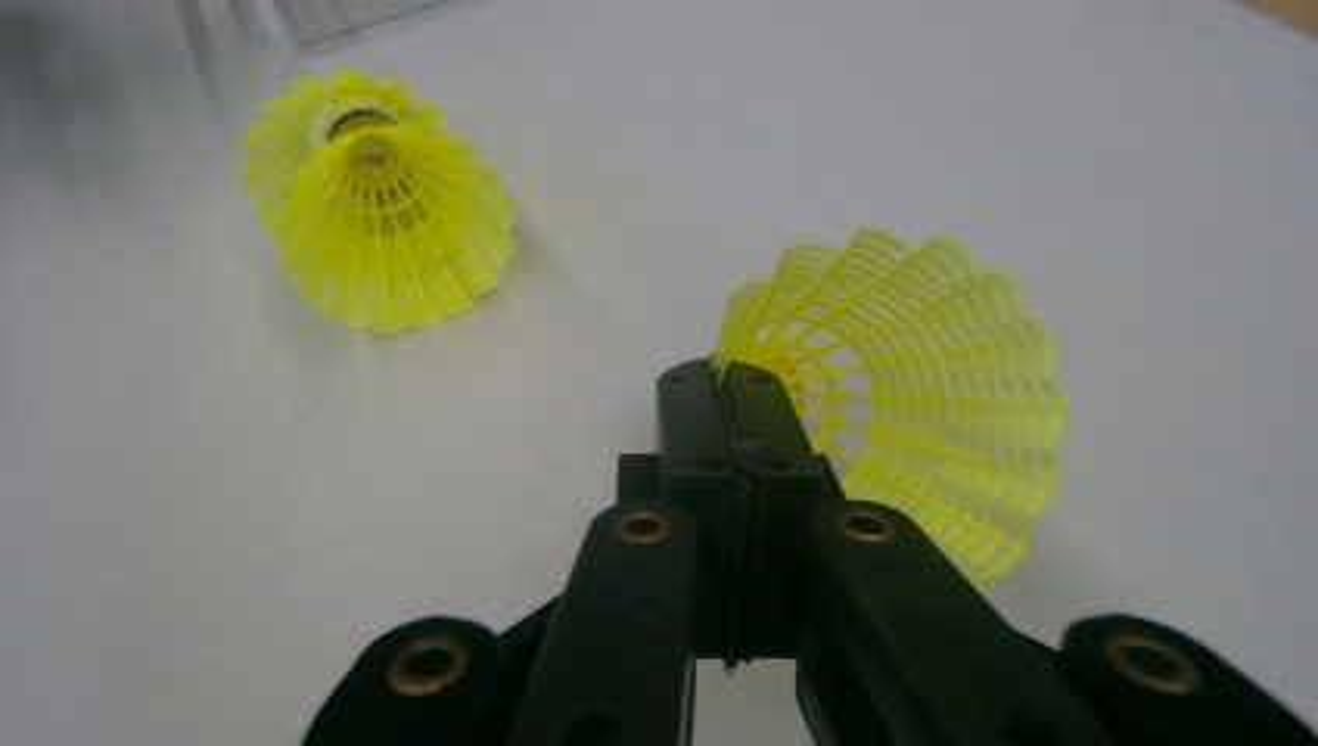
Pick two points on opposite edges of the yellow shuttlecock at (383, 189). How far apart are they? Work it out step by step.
Real size ≈ 6.2 cm
Edges: (290, 279), (446, 131)
Apparent size = √((446 − 290)² + (279 − 131)²) = 215 px
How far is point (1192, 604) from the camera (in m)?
0.162
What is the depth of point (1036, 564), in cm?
16.8
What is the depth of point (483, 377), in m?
0.203
